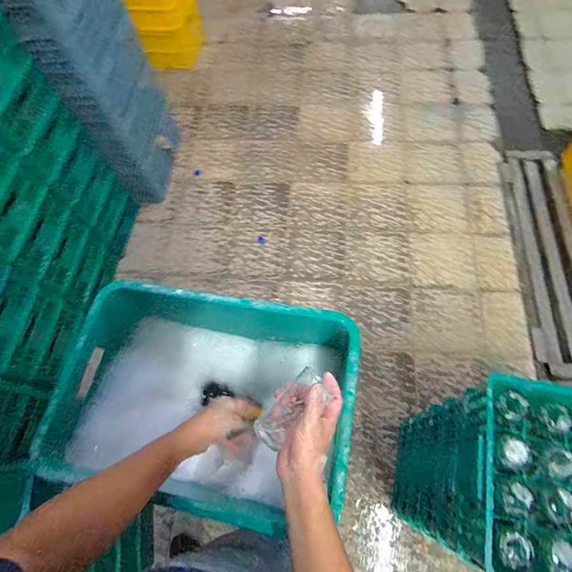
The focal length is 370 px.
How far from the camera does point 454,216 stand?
1.853 m

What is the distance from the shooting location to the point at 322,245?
5.962 feet

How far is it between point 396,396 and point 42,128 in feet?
5.428

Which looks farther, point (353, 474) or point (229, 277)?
point (229, 277)

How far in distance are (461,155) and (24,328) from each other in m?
2.168

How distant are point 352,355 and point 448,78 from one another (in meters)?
2.279

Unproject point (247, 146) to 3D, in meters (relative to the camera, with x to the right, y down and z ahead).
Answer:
(-0.222, -0.812, 2.141)

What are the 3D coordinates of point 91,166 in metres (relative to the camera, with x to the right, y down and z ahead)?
(-0.807, -0.497, 1.525)

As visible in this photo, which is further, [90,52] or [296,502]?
[90,52]

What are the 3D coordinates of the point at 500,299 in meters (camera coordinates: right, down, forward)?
(0.970, 0.063, 1.650)

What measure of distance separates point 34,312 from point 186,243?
2.451 feet

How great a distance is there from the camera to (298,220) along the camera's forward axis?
1.909 metres

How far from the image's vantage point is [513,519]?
63.4cm

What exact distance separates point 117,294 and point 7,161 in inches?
33.35

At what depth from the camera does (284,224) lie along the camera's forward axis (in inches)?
74.93

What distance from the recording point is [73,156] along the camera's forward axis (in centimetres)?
143.7

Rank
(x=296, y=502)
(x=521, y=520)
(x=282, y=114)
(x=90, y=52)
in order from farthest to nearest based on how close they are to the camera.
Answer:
(x=282, y=114)
(x=90, y=52)
(x=521, y=520)
(x=296, y=502)

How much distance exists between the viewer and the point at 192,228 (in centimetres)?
189.4

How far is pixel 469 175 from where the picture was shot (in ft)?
6.356

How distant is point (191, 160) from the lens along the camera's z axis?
2.078 meters

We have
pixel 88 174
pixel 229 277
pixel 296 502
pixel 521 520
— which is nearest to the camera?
pixel 296 502

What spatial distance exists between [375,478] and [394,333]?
58.4 centimetres
